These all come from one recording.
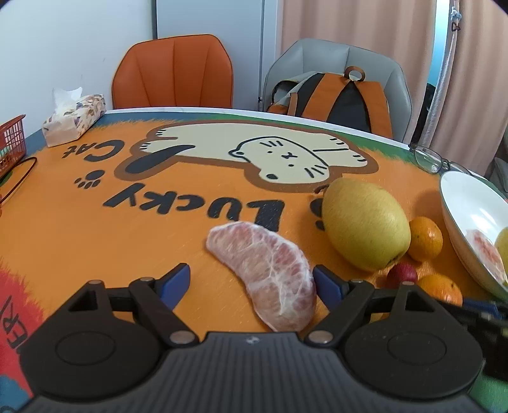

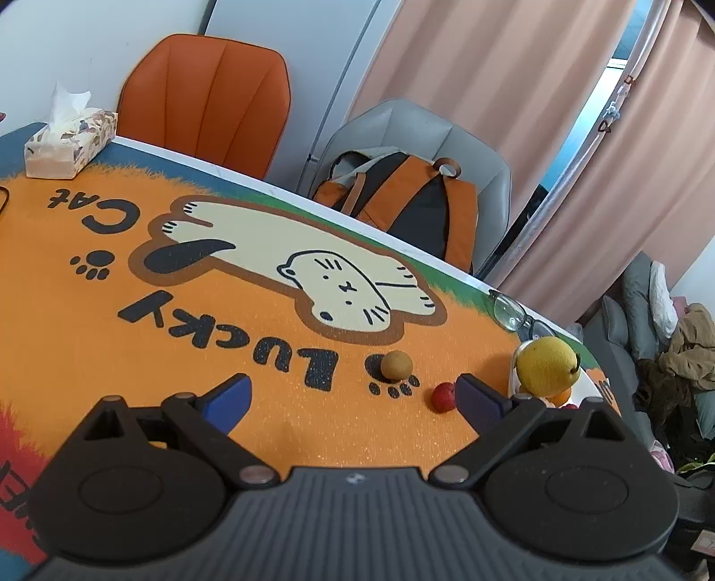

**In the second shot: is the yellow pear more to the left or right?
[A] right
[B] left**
A

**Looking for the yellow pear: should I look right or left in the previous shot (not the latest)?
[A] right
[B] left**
A

